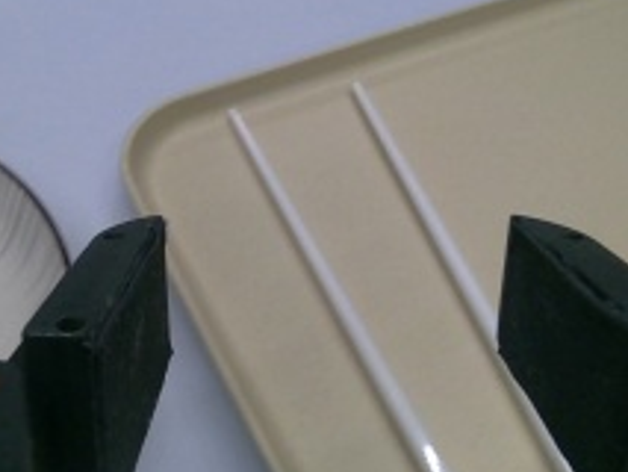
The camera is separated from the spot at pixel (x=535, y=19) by 306 millimeters.
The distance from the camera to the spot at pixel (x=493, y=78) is 276 millimeters.
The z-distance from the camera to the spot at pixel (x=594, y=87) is 278 millimeters.
